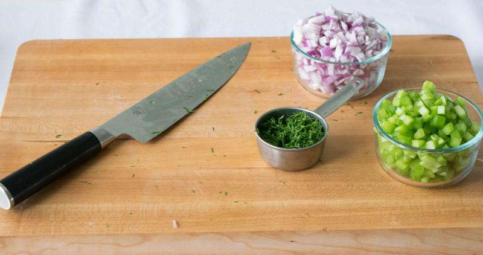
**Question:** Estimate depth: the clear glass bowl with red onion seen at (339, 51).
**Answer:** 70.6 cm.

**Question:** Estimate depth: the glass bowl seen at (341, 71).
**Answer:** 71.2 cm.

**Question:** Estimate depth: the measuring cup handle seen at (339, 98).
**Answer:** 69.4 cm.

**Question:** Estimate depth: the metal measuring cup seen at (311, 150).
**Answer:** 64.5 cm.

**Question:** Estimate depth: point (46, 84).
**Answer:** 75.8 cm.

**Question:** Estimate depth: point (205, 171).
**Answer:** 66.9 cm.

